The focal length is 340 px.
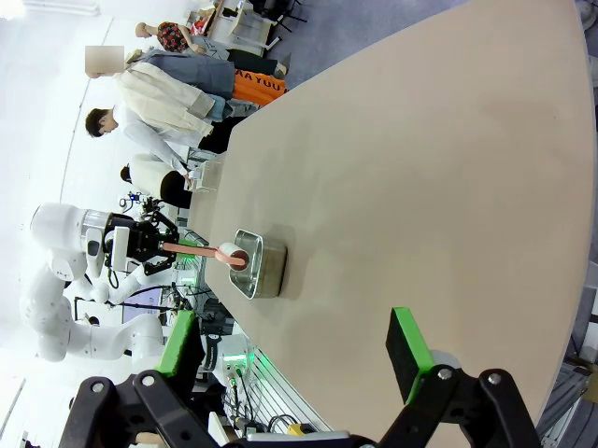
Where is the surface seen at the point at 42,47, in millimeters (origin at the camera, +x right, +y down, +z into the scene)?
(-4143, -2946, 3677)

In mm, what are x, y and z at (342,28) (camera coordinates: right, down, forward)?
(353, -1707, 2493)

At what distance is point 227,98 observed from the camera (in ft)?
6.26

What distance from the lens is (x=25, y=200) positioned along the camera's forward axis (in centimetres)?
402.1

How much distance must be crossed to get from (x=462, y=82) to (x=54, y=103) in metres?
5.71

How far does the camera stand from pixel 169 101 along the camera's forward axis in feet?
5.50

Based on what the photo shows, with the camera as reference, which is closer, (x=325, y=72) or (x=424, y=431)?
(x=424, y=431)

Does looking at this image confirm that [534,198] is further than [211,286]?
No

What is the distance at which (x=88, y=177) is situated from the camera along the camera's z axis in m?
4.44

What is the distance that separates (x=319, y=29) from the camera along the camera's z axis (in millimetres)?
2918

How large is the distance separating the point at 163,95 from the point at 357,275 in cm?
167.4

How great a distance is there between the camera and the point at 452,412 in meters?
0.09

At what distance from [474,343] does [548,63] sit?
282mm

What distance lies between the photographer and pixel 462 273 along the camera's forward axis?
30.7 cm

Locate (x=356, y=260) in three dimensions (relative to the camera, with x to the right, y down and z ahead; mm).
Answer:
(77, 42, 460)

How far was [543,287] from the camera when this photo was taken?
228 millimetres

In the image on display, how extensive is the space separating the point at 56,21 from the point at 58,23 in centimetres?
6.6

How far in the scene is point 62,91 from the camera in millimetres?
3998

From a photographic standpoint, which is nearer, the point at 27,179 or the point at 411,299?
the point at 411,299

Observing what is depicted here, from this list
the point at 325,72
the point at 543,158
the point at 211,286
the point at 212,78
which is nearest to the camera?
the point at 543,158

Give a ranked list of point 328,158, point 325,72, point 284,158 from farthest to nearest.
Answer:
point 284,158 > point 325,72 > point 328,158

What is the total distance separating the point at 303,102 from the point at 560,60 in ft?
1.81

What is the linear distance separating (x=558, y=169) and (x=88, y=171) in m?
5.51
